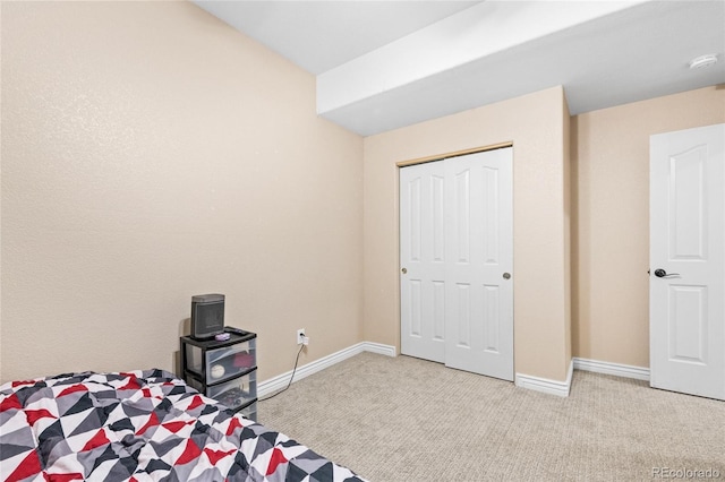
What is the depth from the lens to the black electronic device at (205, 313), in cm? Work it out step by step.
Edges: (207, 293), (207, 337)
Physical size across the line of sight ≈ 26.7 cm
Size in the image = 337 - 293 = 44 px
Focal length ≈ 330 px
Depth = focal length * physical size / size in the image = 330 * 26.7 / 44 = 200.2 cm
